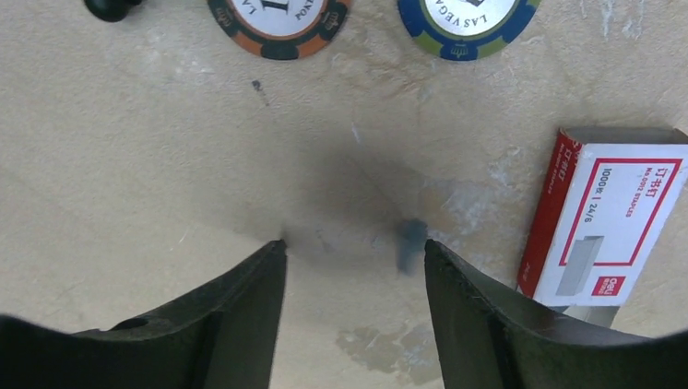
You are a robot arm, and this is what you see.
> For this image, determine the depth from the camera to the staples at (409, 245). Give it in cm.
15.5cm
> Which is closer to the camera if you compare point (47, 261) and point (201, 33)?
point (201, 33)
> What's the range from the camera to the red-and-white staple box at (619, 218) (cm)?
12.8cm
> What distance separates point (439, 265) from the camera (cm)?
12.3cm
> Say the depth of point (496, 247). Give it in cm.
15.5cm
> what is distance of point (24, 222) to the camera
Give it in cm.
15.3cm
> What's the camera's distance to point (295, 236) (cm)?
15.3cm
